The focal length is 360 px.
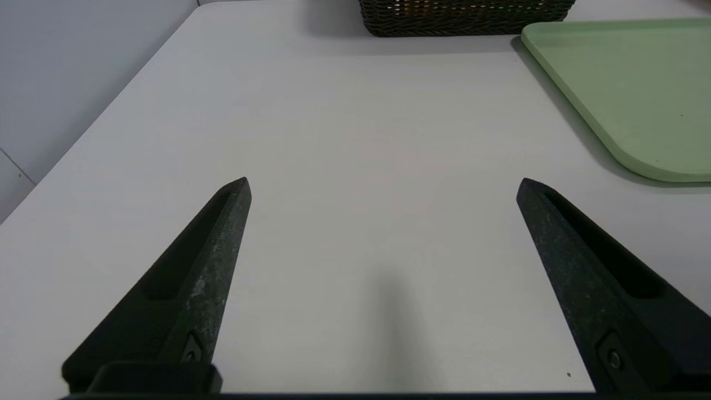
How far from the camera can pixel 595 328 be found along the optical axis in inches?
3.19

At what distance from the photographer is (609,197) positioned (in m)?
0.24

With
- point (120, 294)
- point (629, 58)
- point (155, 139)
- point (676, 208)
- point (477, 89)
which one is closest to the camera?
point (120, 294)

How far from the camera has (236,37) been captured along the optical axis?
452 mm

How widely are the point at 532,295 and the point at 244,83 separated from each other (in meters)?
0.32

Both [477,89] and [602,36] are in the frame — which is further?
[602,36]

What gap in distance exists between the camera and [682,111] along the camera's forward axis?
30.0cm

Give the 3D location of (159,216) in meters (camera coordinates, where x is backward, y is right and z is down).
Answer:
(-0.244, -0.132, 0.013)

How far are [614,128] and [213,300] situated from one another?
0.33 meters

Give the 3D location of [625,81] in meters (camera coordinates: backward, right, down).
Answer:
(-0.336, 0.259, -0.109)

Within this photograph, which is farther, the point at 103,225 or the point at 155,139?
the point at 155,139

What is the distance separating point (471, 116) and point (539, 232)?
8.71 inches

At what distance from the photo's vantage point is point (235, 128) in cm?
31.2

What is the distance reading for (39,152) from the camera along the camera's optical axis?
28.7 cm

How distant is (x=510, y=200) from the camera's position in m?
0.24

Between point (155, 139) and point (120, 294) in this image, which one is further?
point (155, 139)

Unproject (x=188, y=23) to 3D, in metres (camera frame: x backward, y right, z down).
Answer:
(-0.497, -0.229, -0.244)

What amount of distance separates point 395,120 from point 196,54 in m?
0.27

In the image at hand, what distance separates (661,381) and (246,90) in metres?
0.36

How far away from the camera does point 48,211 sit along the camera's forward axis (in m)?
0.25

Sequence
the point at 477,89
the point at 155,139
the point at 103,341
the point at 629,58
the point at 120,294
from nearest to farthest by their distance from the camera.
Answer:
the point at 103,341
the point at 120,294
the point at 155,139
the point at 477,89
the point at 629,58

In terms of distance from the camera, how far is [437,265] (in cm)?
20.8

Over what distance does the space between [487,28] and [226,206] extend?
420mm
